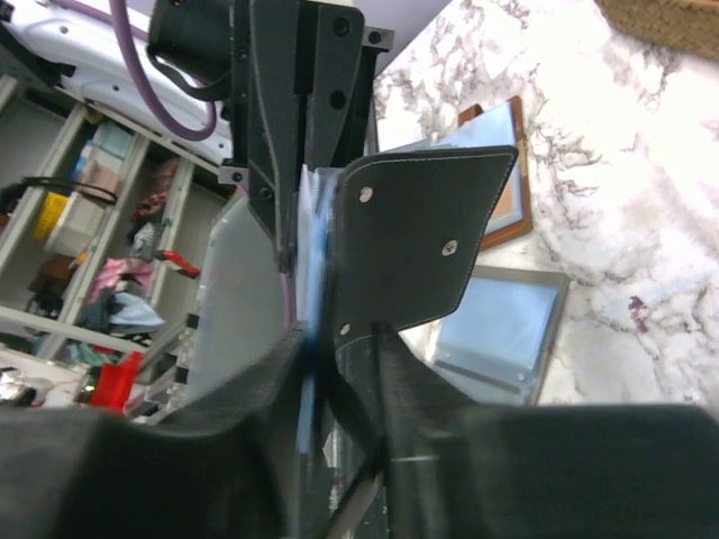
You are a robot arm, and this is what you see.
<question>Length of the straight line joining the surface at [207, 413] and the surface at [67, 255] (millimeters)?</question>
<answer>around 2533 millimeters</answer>
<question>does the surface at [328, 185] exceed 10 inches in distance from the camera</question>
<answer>no</answer>
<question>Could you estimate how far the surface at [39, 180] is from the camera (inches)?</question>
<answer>around 80.6 inches</answer>
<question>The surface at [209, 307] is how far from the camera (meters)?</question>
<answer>around 0.887 meters</answer>
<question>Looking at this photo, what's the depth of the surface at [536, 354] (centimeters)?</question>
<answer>around 30.5 centimeters</answer>
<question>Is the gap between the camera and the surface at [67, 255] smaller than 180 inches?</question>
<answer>yes</answer>
